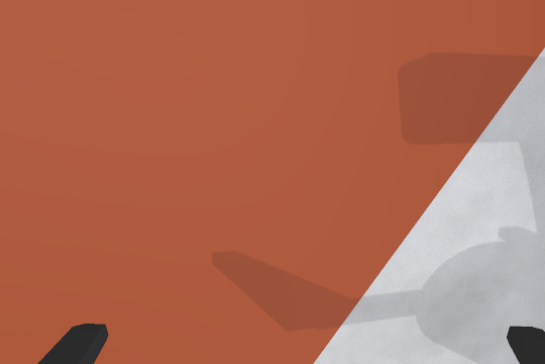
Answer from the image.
distance from fingertips to the spot at (93, 219) (cm): 9.0
camera-to-spot at (185, 210) distance (cm): 15.2
the spot at (185, 210) left/right of gripper: left
end effector to the spot at (535, 194) axial (cm): 10.1
